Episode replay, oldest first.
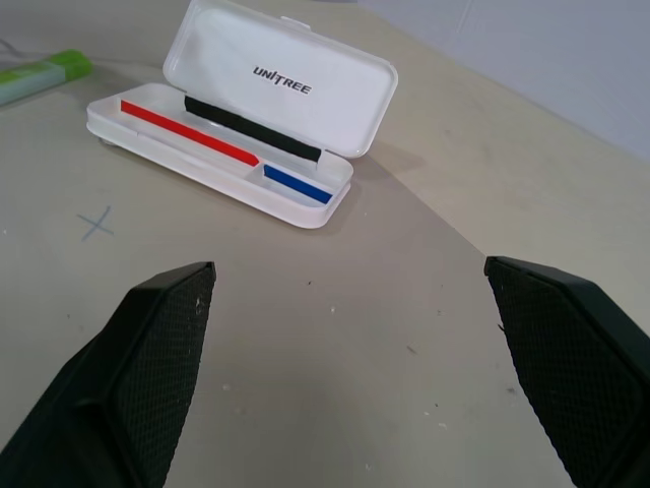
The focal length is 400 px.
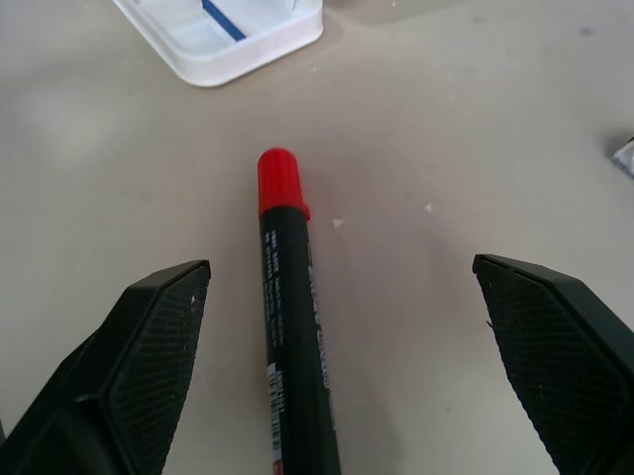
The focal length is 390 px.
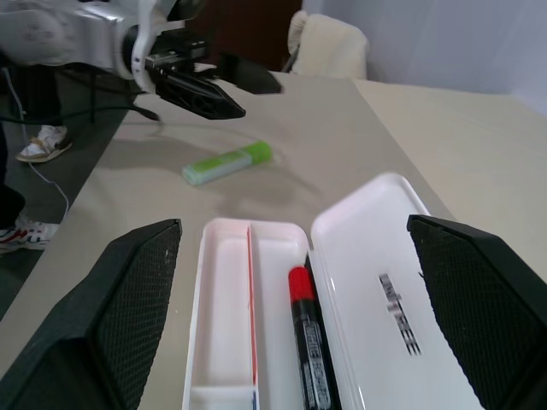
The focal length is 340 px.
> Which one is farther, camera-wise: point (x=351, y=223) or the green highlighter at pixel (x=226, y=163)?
The green highlighter at pixel (x=226, y=163)
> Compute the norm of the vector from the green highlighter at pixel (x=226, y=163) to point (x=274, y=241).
Approximately 5.4 inches
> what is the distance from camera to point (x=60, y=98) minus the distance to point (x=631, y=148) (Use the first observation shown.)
Approximately -9.4 inches
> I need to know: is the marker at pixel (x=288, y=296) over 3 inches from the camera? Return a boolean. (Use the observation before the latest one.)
True
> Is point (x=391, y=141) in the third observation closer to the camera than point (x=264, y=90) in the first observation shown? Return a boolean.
False
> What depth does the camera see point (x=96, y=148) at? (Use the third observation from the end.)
Approximately 11.0 inches
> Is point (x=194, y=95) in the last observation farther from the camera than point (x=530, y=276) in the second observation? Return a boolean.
True
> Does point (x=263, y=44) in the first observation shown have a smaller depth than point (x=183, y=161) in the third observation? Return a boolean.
True
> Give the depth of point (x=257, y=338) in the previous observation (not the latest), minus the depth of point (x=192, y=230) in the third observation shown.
-7.5 inches
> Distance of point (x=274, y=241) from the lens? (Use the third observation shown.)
Approximately 11.3 inches
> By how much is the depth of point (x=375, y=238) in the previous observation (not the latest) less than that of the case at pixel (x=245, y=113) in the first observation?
6.6 inches
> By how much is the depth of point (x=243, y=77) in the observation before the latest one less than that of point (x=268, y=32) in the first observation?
4.3 inches
